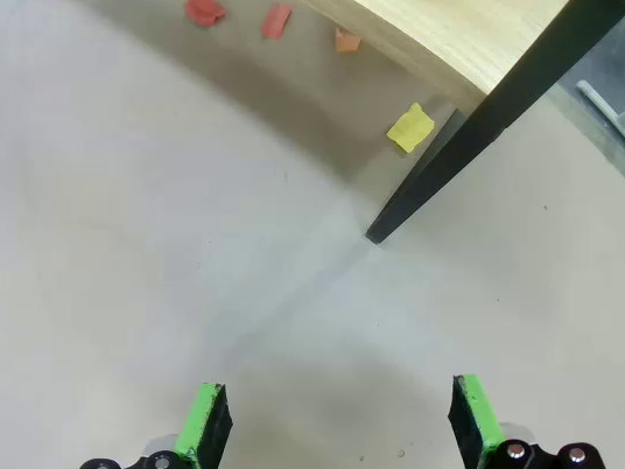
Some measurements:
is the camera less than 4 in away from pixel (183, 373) no
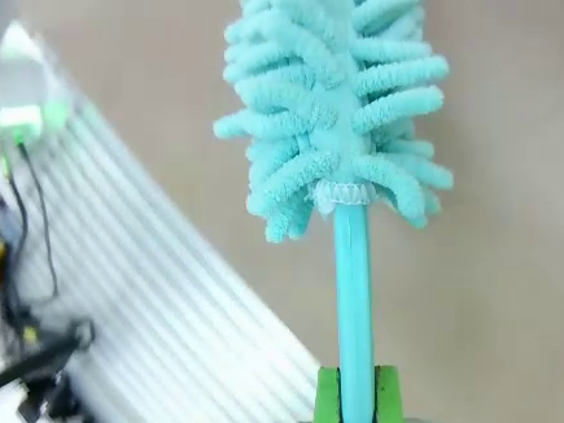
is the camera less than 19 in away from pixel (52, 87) no
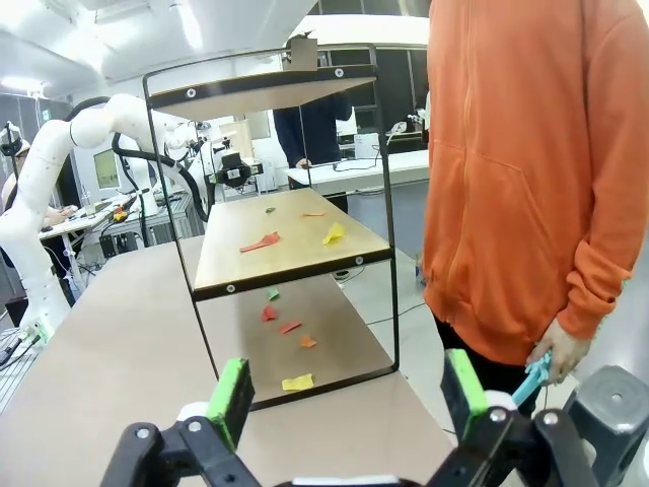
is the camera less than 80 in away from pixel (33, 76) no
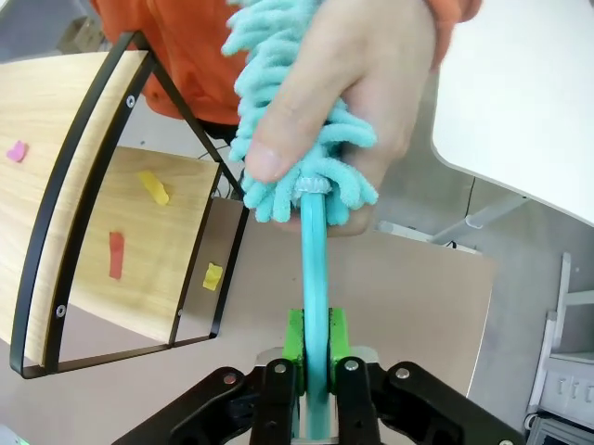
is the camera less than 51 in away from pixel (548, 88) yes
